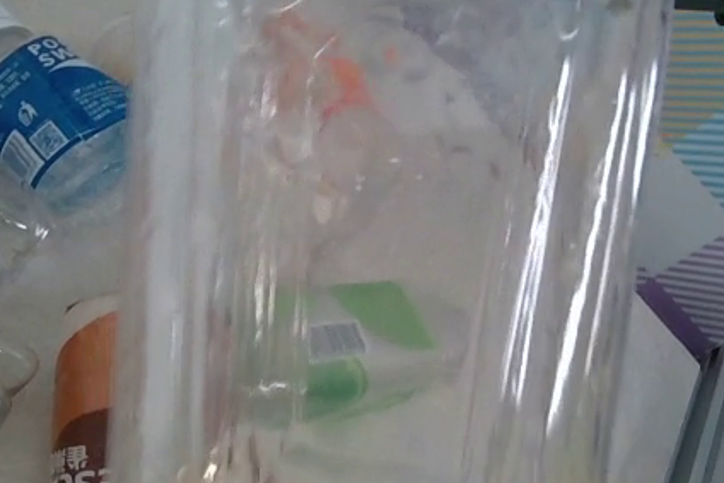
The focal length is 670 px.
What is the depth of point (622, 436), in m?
0.46
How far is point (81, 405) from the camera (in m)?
0.22
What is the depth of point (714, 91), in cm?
53.1
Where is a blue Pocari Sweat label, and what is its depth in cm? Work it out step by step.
Position in the image: (43, 101)
Opposite edges: (7, 56), (76, 144)
Size in pixels = sqrt((76 - 7)^2 + (144 - 56)^2) = 112 px
Actual size ≈ 4.6 cm
Distance = focal length * actual size / size in pixels = 670 * 4.6 / 112 = 27.5 cm
